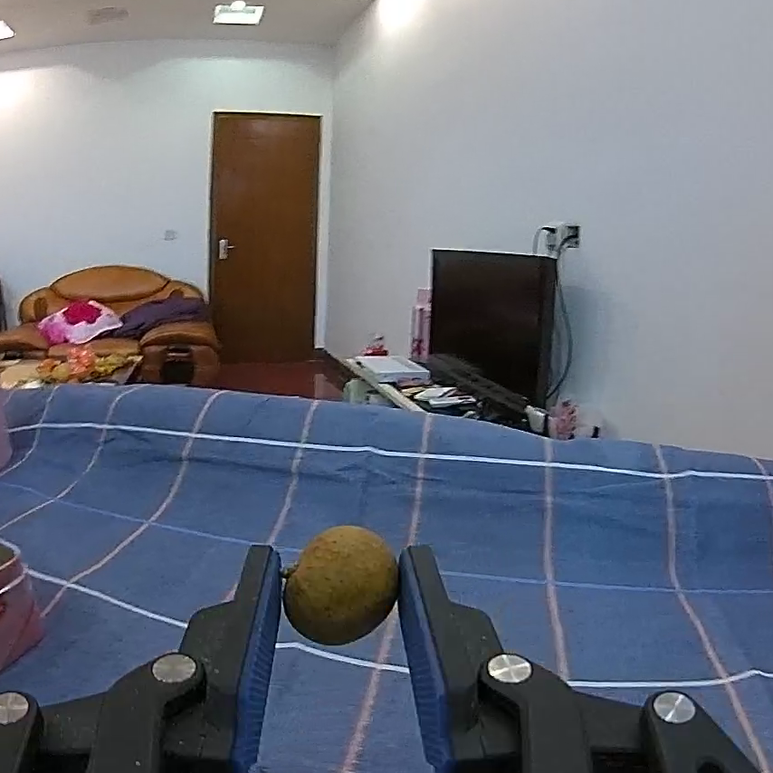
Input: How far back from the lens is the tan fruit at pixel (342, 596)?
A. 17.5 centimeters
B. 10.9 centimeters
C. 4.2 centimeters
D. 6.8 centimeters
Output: B. 10.9 centimeters
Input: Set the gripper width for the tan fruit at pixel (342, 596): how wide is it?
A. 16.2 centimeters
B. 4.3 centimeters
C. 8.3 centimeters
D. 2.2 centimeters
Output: D. 2.2 centimeters
